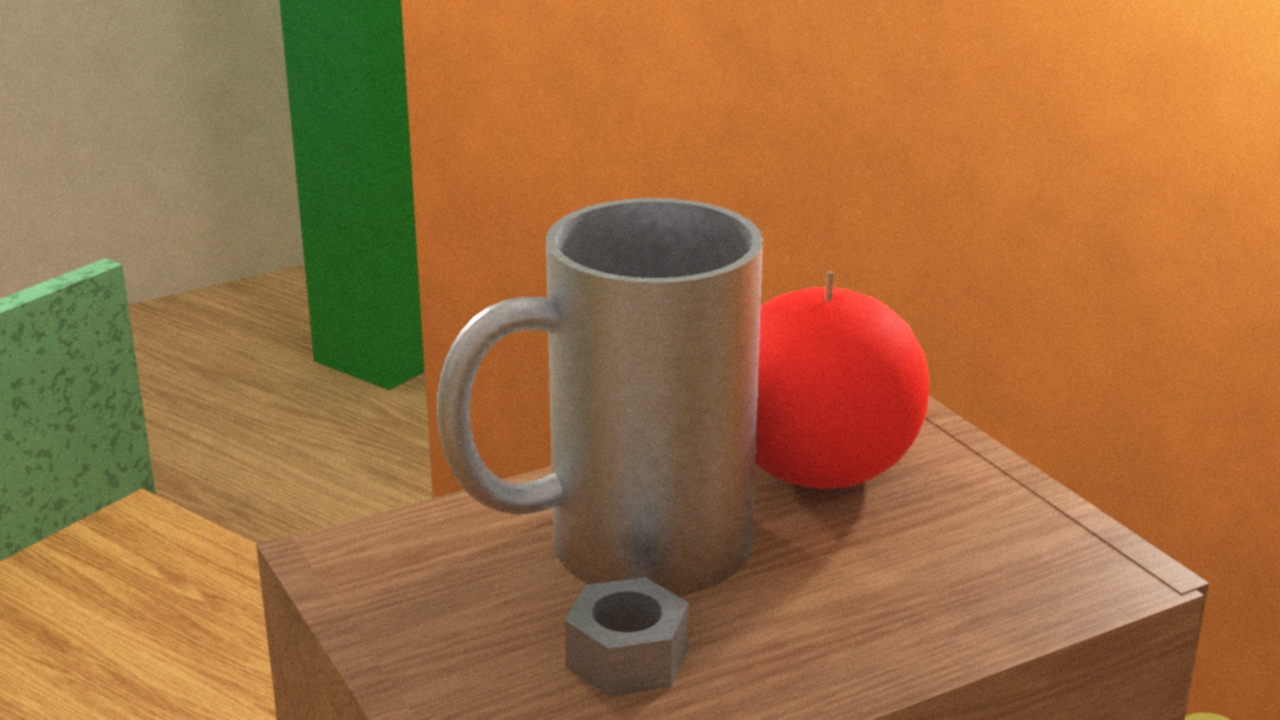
> Measure how far the mug at pixel <634, 392> and the spot at <956, 597> are from each other.
approx. 123mm
> What is the distance between the spot at <514, 521> and the nut at pixel <626, 652>, measured point to point?
approx. 101mm
> From the camera, how far is the spot at <56, 303>?
approx. 1251mm
> Next: the nut at pixel <626, 652> or the spot at <291, 713>, which is closer to the camera?
the nut at pixel <626, 652>
> I want to know how far the spot at <825, 0> is from the camera.
approx. 1228mm
> distance from camera to the mug at pixel <634, 392>?
approx. 504mm
> How far is it from the spot at <291, 713> over to the spot at <56, 303>?
approx. 762mm
